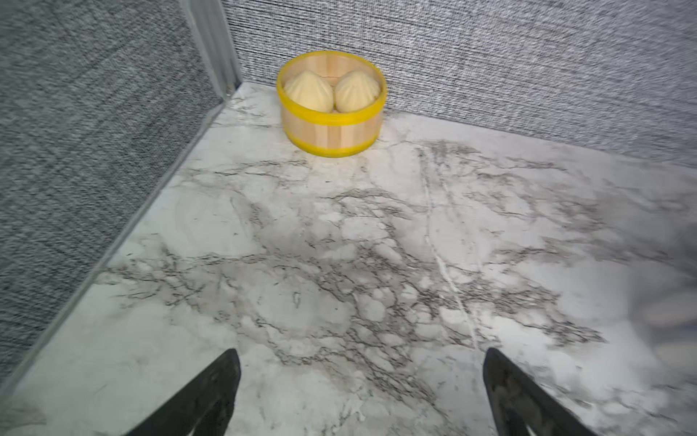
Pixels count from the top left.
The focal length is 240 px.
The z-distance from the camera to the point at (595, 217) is 35.6 centimeters.
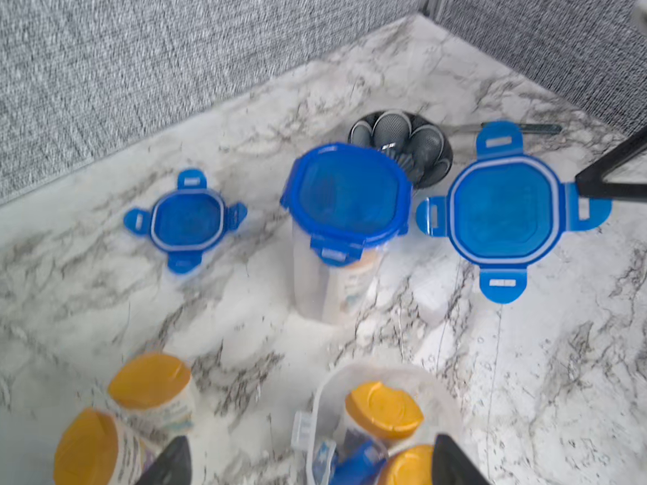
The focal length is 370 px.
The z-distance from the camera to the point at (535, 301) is 38.2 centimeters.
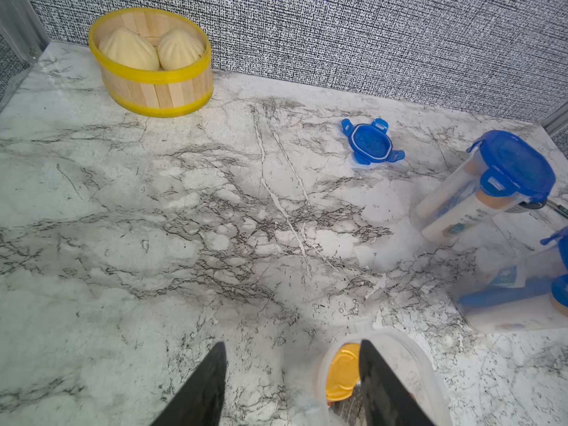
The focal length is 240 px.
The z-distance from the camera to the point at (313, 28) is 43.6 centimeters.
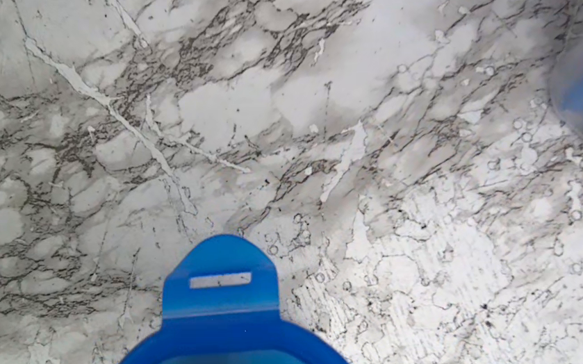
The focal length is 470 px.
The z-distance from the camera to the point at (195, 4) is 29.2 centimeters.
